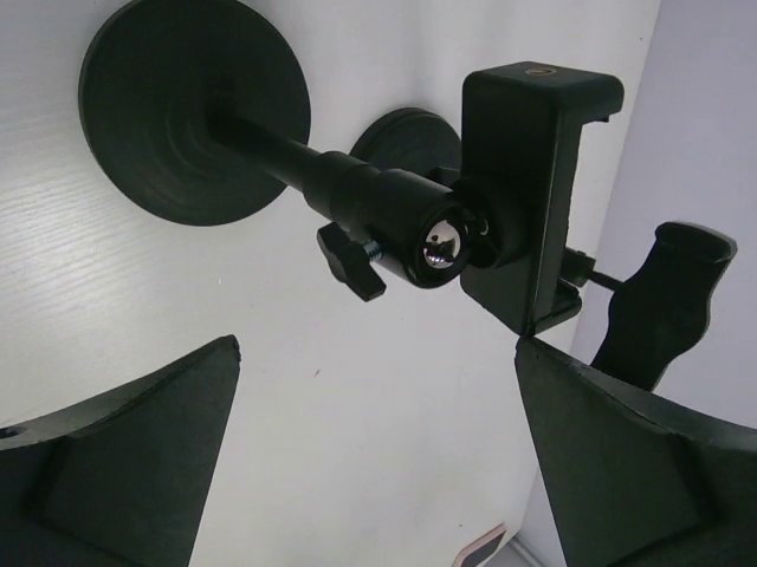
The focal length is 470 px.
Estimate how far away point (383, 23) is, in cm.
27.3
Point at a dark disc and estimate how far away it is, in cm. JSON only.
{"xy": [167, 56], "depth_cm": 20.6}
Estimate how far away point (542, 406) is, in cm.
12.3
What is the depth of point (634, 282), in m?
0.193
